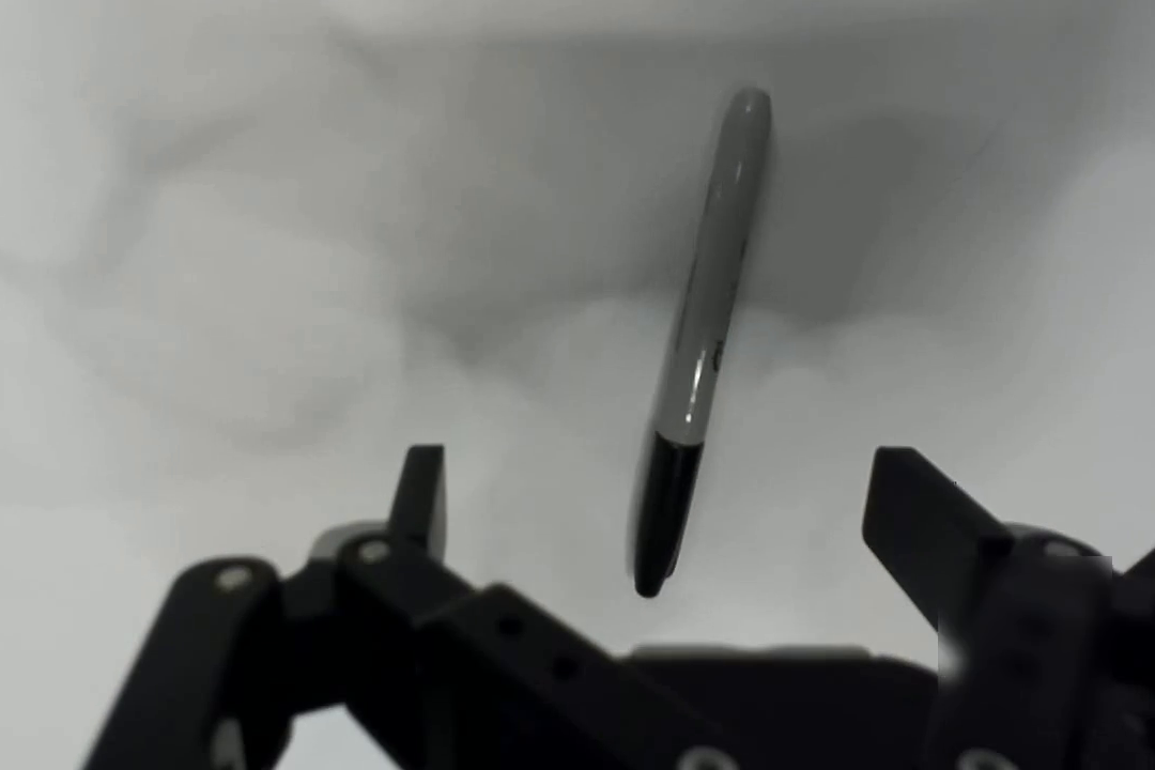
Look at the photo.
The pen is roughly 14 millimeters across.
The object referred to as the pen is roughly 142 millimeters long.
Relative to the camera, the pen sits at a depth of 200 millimeters.
